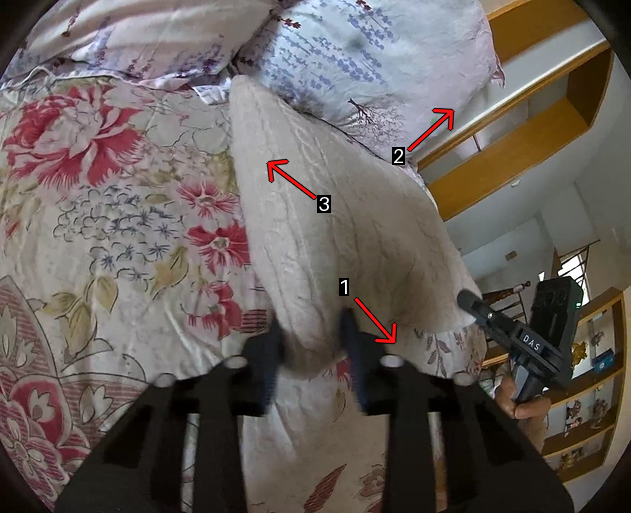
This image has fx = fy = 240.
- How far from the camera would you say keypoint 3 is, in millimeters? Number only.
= 118
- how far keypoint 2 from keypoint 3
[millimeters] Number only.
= 415
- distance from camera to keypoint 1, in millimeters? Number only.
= 214
